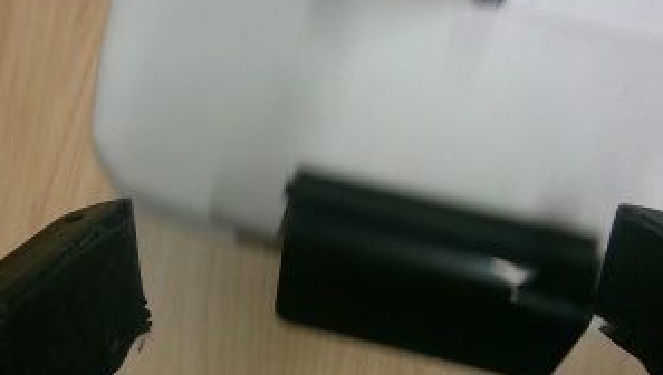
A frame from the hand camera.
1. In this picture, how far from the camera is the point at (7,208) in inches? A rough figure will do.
11 in
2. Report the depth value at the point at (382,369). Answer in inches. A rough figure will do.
10 in
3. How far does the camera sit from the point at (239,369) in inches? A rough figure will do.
10 in
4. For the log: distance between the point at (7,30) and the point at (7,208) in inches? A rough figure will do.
4 in
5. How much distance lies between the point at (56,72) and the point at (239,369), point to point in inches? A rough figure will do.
8 in
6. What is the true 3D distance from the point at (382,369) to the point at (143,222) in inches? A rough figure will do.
6 in
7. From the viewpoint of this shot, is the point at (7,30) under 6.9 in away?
no
